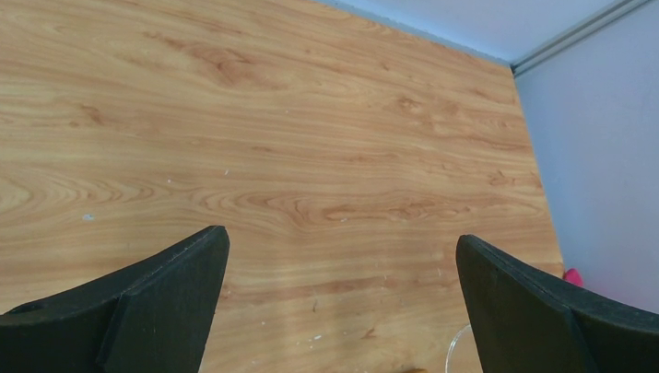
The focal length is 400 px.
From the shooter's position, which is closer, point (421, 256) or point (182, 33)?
point (182, 33)

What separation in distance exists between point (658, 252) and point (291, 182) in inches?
27.50

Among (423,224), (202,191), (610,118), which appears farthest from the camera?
(610,118)

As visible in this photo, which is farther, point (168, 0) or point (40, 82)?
point (168, 0)

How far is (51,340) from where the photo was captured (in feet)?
0.201

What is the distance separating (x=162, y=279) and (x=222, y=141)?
1.285 ft

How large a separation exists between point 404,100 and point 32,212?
0.525 m

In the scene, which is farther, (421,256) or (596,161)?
(596,161)

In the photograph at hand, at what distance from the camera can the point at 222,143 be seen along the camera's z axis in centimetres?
47.1

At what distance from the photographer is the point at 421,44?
74.0 cm

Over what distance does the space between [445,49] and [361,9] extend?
0.669ft

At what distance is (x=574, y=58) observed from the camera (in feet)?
2.760

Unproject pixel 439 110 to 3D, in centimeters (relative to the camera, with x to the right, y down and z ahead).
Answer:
(19.7, -13.6, 70.9)

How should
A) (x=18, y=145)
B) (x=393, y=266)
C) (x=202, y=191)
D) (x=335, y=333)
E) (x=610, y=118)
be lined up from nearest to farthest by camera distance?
(x=18, y=145) → (x=202, y=191) → (x=335, y=333) → (x=393, y=266) → (x=610, y=118)

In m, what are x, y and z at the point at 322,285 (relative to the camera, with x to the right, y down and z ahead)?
(-0.009, 0.120, 0.486)

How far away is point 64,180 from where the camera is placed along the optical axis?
37.7 cm

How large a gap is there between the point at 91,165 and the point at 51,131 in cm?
4.7

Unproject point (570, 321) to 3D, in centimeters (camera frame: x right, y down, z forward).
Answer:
(4.5, 2.6, 7.3)

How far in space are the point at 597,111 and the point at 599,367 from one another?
0.914 m

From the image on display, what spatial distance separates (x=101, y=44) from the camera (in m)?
0.432

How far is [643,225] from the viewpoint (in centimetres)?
72.8

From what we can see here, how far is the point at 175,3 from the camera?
1.618 feet

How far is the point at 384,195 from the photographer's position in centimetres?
58.1
